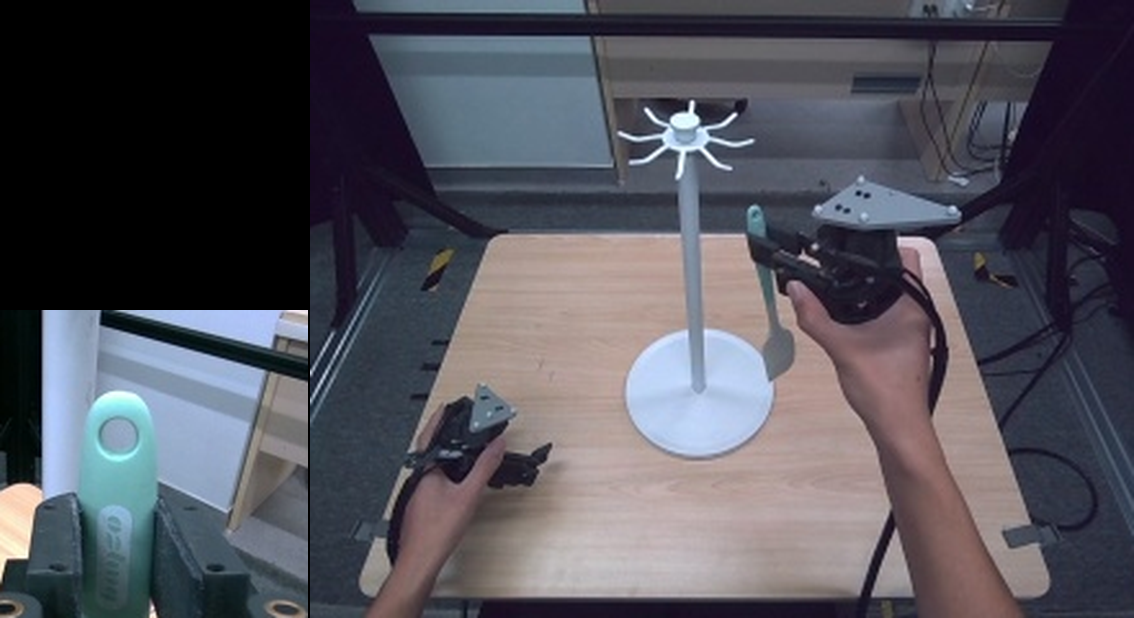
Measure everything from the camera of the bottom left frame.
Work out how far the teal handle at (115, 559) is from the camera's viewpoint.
Looking through the camera, the teal handle at (115, 559) is about 0.11 m away.
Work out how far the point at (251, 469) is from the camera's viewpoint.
Looking through the camera, the point at (251, 469) is about 1.60 m away.
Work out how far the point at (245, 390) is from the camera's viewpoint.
Looking through the camera, the point at (245, 390) is about 1.48 m away.
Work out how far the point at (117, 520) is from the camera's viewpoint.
Looking through the camera, the point at (117, 520) is about 0.10 m away.
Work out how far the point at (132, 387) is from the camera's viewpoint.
Looking through the camera, the point at (132, 387) is about 1.69 m away.
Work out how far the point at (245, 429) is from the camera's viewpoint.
Looking through the camera, the point at (245, 429) is about 1.52 m away.
